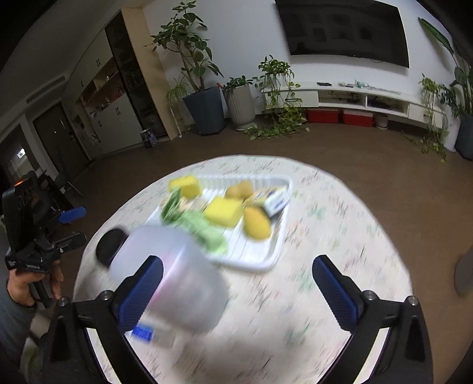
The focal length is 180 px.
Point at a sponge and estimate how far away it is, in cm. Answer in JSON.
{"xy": [224, 212], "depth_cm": 31.7}
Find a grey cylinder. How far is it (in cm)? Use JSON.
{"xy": [239, 99], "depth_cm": 155.0}
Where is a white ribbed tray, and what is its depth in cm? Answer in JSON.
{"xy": [247, 253], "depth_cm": 27.2}
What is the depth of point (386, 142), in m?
1.123
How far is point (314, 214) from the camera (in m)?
0.292
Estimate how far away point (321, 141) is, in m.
1.332
